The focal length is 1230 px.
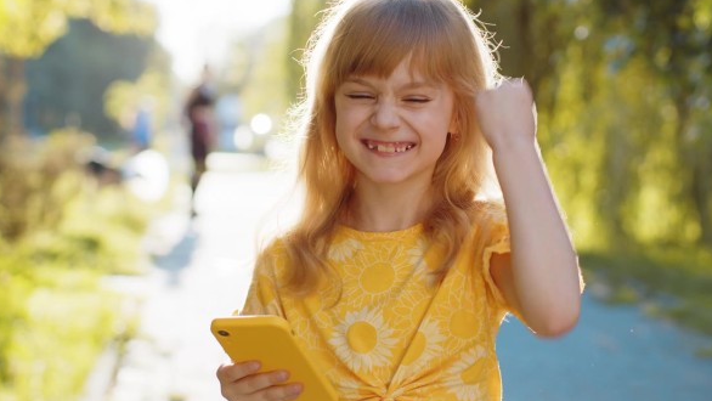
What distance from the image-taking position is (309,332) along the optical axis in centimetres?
247

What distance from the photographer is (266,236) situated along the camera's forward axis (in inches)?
107

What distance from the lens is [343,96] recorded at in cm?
255

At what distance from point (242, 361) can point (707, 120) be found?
5.79 metres

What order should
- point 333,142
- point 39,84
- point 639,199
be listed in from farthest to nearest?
point 39,84
point 639,199
point 333,142

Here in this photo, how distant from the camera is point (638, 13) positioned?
6.72 metres

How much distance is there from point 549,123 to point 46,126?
5129 cm

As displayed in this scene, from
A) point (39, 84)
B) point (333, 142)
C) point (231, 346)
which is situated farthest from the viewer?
point (39, 84)

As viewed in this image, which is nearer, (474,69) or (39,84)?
(474,69)

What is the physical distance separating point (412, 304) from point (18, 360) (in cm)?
471

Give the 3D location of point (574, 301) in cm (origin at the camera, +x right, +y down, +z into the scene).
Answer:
(39, 18, 220)

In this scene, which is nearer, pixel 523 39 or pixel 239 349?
pixel 239 349

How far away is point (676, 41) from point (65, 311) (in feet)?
14.4

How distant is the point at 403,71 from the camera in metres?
2.46

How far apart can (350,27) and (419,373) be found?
716 mm

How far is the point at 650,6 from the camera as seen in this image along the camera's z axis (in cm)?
657

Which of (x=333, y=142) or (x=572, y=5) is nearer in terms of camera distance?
(x=333, y=142)

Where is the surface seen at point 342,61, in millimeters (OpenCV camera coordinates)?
(-29, -286, 2533)

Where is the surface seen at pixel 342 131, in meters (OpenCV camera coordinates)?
(-0.03, -0.14, 2.57)

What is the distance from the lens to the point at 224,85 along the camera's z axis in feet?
221

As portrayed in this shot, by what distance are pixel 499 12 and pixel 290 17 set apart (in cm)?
316

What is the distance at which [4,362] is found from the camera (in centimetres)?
663

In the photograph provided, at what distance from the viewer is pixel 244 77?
62515 mm
